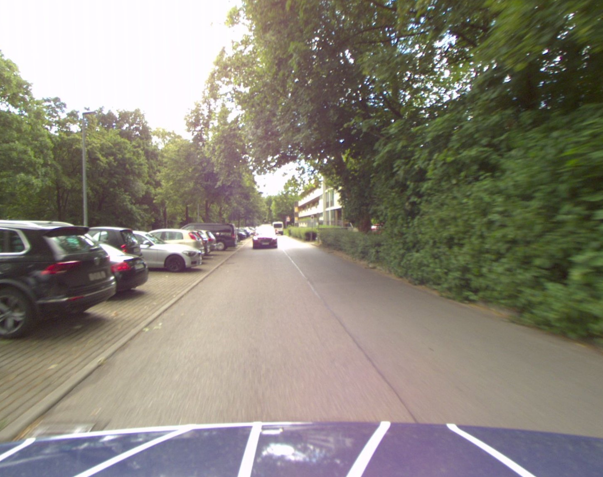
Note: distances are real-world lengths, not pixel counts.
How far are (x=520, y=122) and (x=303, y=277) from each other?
7.22 metres

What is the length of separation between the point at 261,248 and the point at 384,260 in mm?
15883

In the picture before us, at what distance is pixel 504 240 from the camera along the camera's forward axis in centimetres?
559

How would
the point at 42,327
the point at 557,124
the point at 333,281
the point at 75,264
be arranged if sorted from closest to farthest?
the point at 42,327
the point at 75,264
the point at 557,124
the point at 333,281

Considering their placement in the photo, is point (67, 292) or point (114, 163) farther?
point (114, 163)

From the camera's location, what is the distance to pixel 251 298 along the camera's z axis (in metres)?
8.70

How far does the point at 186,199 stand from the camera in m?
28.2

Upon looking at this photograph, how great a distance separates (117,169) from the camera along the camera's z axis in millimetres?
32134

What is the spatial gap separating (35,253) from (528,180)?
21.9ft

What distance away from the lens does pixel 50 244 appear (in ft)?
16.9

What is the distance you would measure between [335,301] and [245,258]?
12.8m

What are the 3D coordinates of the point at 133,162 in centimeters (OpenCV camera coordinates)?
(-1553, -688, 3274)

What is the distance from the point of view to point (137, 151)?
34.0 meters

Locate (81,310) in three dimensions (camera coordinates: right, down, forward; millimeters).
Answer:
(-3192, 1040, 5103)

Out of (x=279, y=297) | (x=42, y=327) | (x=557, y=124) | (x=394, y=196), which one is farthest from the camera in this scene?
(x=394, y=196)

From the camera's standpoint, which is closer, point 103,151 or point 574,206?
point 574,206

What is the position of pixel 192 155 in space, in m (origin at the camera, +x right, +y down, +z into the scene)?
(-8.01, -5.93, 26.24)

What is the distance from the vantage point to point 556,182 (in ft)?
17.3

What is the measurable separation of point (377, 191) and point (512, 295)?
5.69 m

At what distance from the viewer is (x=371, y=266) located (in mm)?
13755

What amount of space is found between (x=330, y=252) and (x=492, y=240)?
15.7 metres

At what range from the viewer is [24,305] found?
464 centimetres

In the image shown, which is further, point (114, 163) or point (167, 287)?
point (114, 163)
